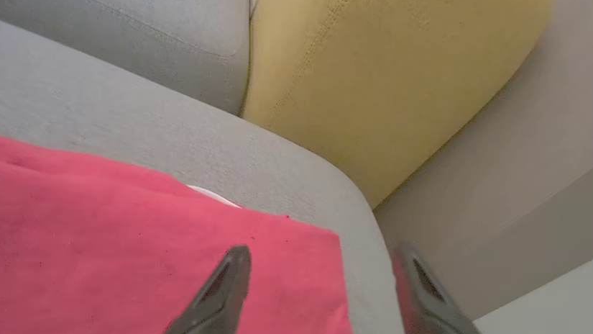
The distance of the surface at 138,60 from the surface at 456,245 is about 536 millimetres.
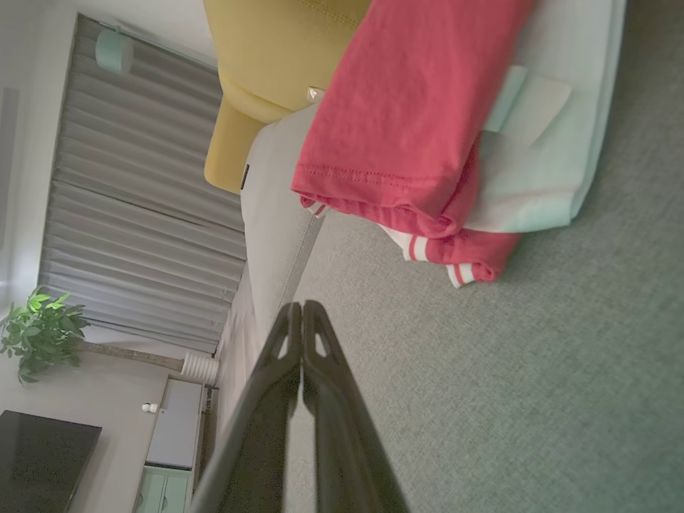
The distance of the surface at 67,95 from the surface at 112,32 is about 850 millimetres.
